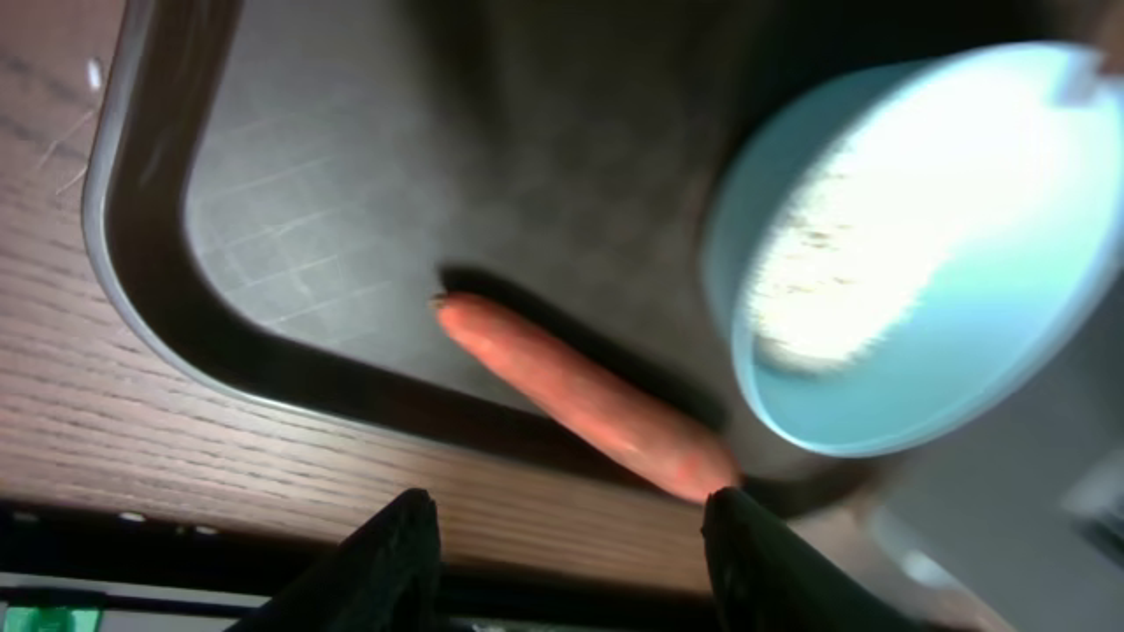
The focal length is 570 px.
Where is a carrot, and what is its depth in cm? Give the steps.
Pixel: (645, 436)
Edges: (566, 425), (601, 366)
Apparent span = √((601 − 566)² + (425 − 366)²) = 69 px
Real span ≈ 2.2 cm
Depth = focal length × real span / apparent span = 570 × 2.2 / 69 = 18.2 cm
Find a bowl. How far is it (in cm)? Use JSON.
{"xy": [1005, 111], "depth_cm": 14.6}
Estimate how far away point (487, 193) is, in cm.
15.8
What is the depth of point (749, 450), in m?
0.242
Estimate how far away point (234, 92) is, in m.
0.131
